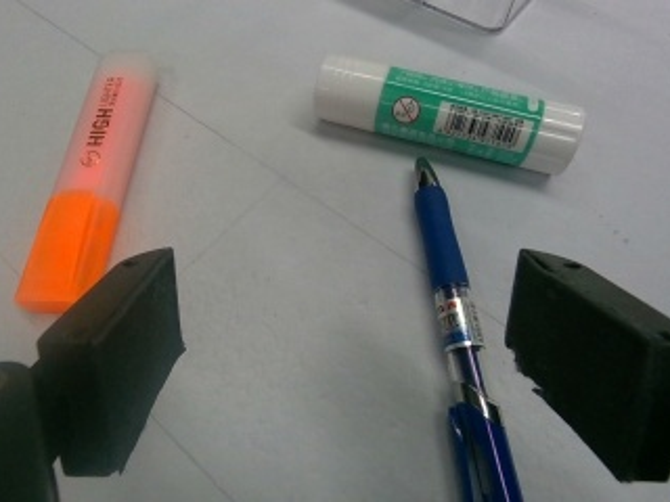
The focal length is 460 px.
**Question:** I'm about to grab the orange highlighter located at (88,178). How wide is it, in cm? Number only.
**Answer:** 2.4

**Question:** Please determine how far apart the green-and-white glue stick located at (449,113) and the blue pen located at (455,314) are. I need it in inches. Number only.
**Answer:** 2.9

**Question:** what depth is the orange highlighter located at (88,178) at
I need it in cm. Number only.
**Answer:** 16.4

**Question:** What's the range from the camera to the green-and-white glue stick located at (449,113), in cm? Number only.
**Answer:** 16.4

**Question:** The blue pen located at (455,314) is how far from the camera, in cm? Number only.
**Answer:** 13.9

